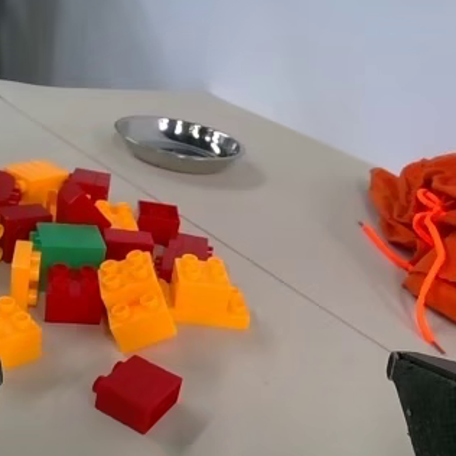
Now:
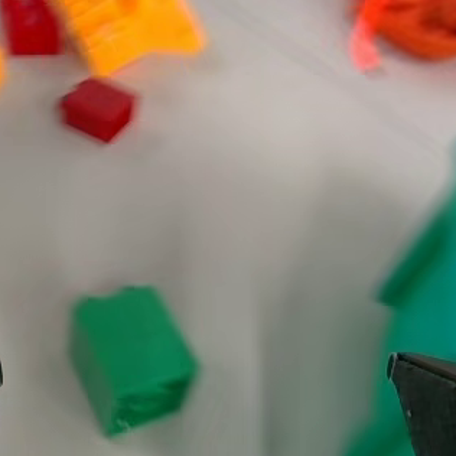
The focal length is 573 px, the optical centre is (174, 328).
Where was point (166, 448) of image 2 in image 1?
out of view
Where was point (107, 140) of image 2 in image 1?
[145, 430]
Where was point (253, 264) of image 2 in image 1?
out of view
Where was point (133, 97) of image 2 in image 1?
[176, 379]
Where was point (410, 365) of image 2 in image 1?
on the gripper
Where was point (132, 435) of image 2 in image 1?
out of view
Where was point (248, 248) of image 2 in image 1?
out of view
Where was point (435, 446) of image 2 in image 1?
on the gripper
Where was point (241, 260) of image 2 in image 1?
out of view
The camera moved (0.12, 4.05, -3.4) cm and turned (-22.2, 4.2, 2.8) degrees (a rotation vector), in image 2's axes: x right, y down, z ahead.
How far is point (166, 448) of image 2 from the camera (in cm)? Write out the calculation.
In image 1: out of view, so can't triangulate
Estimated depth ≈ 20.6 cm
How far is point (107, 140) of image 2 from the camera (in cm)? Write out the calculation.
In image 1: (145, 430)
Lens distortion: small
Corrected for the turn = (145, 430) rotated by (22.2, -4.2, -2.8) degrees = (101, 207)
Shift in y = 207 - 140 = 67 px
Pixels from centre = 207 - 328 = -121 px
Depth = (focal length * move down - pixels from centre * move ahead) / shift = (573 * 4.05 - (-121) * (-3.4)) / 67 = (2320.65 - 411.4) / 67 = 1909.25 / 67 = 28.5 cm
